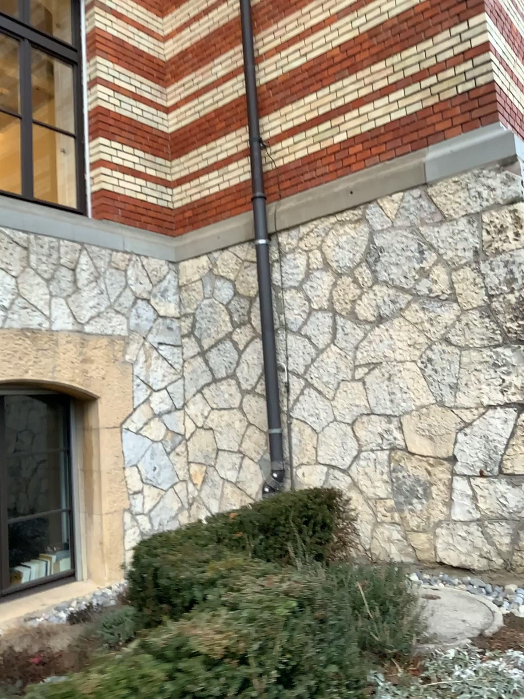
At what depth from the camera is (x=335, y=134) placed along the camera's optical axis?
474cm

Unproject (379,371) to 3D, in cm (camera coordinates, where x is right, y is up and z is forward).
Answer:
(87, -22, 429)

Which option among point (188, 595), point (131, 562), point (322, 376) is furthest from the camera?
point (322, 376)

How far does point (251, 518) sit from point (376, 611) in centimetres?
79

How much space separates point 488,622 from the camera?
10.3 ft

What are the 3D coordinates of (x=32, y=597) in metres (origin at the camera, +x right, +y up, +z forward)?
(-1.72, -1.93, 4.38)

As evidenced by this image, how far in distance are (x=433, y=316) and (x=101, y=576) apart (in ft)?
11.1

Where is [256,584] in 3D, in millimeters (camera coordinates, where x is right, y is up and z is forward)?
(-14, -768, 1847)

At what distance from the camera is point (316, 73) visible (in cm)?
487

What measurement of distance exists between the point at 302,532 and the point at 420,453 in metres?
1.13

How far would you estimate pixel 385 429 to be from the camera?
4.23 meters

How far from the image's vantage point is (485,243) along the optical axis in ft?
12.6

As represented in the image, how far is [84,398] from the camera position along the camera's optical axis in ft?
16.0

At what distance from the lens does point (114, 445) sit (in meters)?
4.92

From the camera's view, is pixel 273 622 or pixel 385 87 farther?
pixel 385 87

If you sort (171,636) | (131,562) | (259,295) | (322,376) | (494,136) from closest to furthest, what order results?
(171,636)
(131,562)
(494,136)
(322,376)
(259,295)

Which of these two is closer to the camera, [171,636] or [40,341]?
[171,636]

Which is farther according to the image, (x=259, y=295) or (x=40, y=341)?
(x=259, y=295)

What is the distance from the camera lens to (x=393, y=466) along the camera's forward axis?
4.17 m

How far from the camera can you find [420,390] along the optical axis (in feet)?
13.4

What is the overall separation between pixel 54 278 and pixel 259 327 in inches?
67.0

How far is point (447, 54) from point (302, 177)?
1.41 meters

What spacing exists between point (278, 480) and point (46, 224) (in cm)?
284
